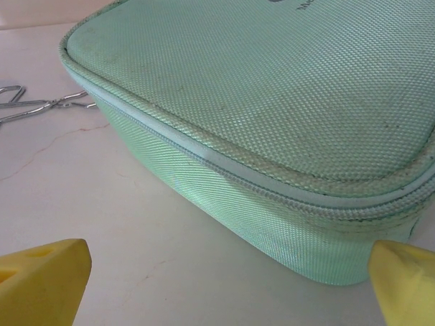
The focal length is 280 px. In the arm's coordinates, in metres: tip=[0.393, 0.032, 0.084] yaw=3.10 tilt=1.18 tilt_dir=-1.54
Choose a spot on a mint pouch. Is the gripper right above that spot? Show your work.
Mint pouch: pixel (284, 96)
Spot straight below the gripper: (251, 304)
Gap right in the picture ≈ 0.026 m
Gap up in the picture ≈ 0.055 m
Picture right, in the arm's axes = (cos(yaw), sin(yaw)) = (cos(3.10), sin(3.10)) = (-0.999, 0.042)
Picture up, in the arm's axes = (-sin(yaw), cos(yaw)) = (-0.042, -0.999)
Move = gap right × picture right + gap up × picture up = 0.026 × (-0.999, 0.042) + 0.055 × (-0.042, -0.999) = (-0.028, -0.054) m
Goal = tip + move = (0.393, 0.032) + (-0.028, -0.054) = (0.365, -0.022) m
Distance to move = √((-0.028)² + (-0.054)²) = 0.061 m
Lined up (within 0.02 m)? 0.061 ≥ 0.02, so no
